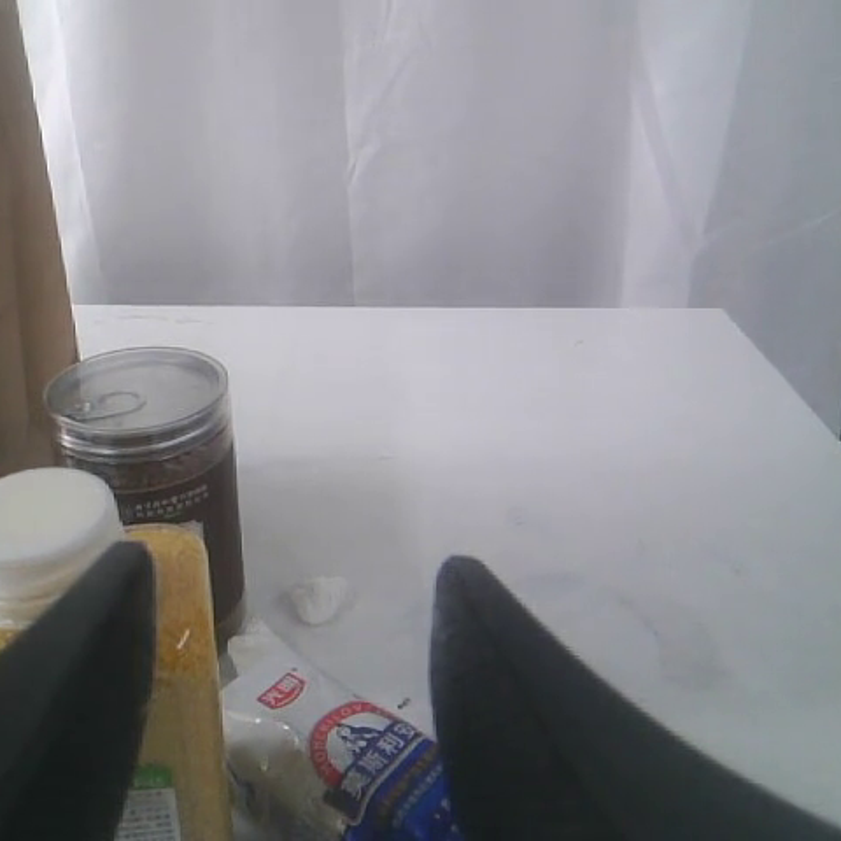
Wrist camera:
How far forward is the small packet located at column 344, row 756, measured from the fingertips along where the gripper points? Round it. 12 cm.
How far forward is the small white crumpled scrap located at column 321, row 598, measured from the fingertips along where the gripper points? Round it. 24 cm.
How far forward is the can located at column 148, row 465, measured from the fingertips along where the gripper points? Round it. 19 cm.
Tell me how to nudge the arm so it's aiming right at the small packet located at column 344, row 756. Round it. Right by 2 cm; down by 14 cm.
